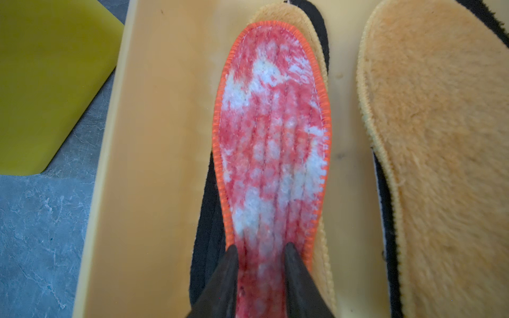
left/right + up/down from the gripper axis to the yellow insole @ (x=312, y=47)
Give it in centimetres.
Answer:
right 3.3 centimetres, up 9.4 centimetres
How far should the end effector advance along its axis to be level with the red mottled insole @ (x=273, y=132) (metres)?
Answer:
0.031 metres
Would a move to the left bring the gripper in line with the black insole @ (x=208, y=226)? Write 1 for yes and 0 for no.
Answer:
1
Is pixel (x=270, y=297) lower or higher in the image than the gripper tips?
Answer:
lower
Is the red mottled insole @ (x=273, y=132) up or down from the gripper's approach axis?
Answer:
up
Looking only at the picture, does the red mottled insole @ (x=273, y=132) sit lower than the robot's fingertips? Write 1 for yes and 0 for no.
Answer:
0
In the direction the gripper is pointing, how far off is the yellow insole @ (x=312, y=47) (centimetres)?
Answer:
6.8 centimetres
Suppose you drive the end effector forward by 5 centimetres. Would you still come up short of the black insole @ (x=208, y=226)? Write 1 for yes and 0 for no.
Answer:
0
